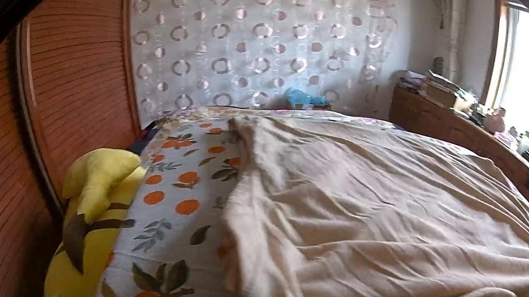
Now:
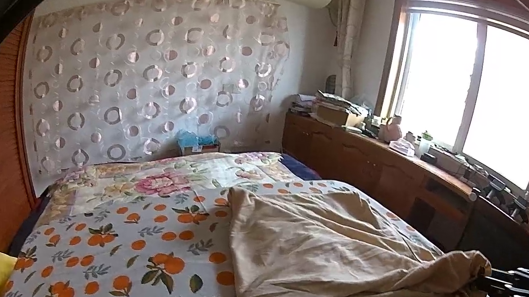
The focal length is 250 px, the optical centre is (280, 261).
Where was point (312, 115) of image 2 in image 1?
[421, 93]
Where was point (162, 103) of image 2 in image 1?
[273, 60]
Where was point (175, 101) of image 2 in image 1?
[286, 59]
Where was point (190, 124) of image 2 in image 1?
[299, 83]
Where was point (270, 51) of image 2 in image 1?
[380, 25]
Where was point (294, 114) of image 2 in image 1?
[402, 89]
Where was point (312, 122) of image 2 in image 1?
[420, 100]
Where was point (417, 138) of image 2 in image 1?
[519, 134]
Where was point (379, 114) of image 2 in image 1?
[484, 104]
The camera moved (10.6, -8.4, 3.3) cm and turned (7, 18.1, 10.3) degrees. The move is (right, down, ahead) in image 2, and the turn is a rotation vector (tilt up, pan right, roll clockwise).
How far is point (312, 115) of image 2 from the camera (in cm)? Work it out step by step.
Match in image 1: (421, 93)
Lens distortion: too large to triangulate
Estimated depth ≈ 169.0 cm
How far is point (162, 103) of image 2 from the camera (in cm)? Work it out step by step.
Match in image 1: (273, 60)
Lens distortion: too large to triangulate
Estimated depth ≈ 140.3 cm
